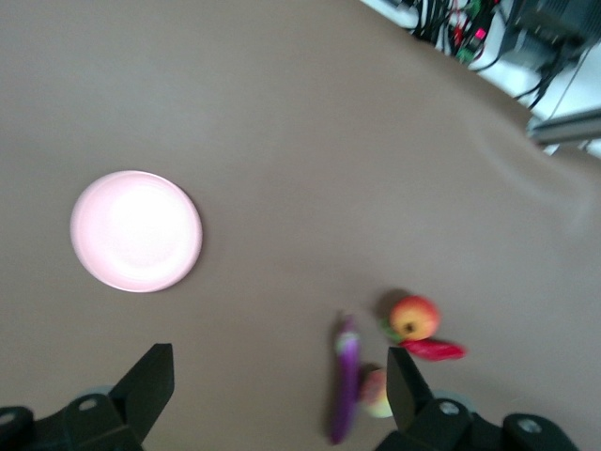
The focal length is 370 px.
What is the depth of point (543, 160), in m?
0.674
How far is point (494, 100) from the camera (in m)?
0.650
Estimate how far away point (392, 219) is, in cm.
65.8
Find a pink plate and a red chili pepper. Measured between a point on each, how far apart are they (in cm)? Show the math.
Pink plate: at (136, 229), depth ≈ 60.6 cm
Red chili pepper: at (430, 349), depth ≈ 64.9 cm
Difference across the image ≈ 55.0 cm
Depth difference = 64.9 − 60.6 = 4.3 cm
Total distance = √(difference across the image² + depth difference²) = √(55.0² + 4.3²) = 55.2 cm
